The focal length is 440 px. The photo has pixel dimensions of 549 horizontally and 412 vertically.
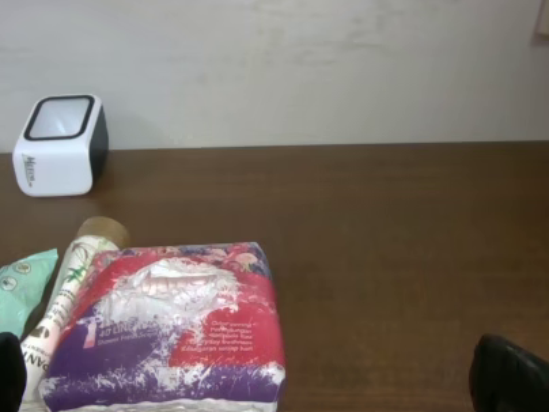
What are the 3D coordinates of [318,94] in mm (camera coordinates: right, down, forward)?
(59, -151, 601)

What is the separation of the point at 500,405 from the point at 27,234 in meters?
0.465

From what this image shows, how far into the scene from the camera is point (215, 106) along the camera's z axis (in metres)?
0.606

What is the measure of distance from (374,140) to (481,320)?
0.345 meters

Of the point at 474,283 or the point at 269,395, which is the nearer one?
the point at 269,395

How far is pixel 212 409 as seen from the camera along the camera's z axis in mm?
236

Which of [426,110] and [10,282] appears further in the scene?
[426,110]

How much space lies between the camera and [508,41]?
0.573m

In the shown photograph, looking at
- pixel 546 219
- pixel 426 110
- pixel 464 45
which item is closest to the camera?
pixel 546 219

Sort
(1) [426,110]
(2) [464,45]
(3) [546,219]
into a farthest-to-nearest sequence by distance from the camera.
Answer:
(1) [426,110] → (2) [464,45] → (3) [546,219]

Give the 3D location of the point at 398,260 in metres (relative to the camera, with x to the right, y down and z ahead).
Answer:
(0.110, 0.048, 0.404)

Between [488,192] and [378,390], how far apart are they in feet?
1.016

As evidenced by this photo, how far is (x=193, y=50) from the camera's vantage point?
56.7cm

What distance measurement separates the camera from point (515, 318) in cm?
34.4

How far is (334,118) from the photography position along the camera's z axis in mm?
619

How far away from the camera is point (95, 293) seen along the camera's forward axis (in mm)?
277

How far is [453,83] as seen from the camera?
23.56 inches

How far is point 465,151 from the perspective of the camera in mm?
605

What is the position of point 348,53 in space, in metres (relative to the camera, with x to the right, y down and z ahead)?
(0.095, -0.197, 0.575)

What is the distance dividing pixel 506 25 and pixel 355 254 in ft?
1.235

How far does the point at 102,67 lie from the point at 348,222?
15.16 inches

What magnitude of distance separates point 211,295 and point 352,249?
0.185m

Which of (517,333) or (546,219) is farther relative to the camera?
(546,219)
